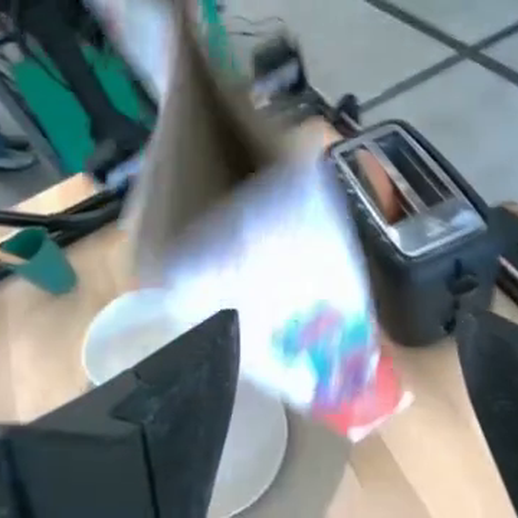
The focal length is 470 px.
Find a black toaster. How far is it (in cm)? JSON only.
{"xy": [430, 245], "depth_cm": 47.8}
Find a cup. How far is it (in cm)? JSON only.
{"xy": [46, 268], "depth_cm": 74.4}
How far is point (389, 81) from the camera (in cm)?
243.5
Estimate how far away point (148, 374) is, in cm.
7.2
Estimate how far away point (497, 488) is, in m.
0.486
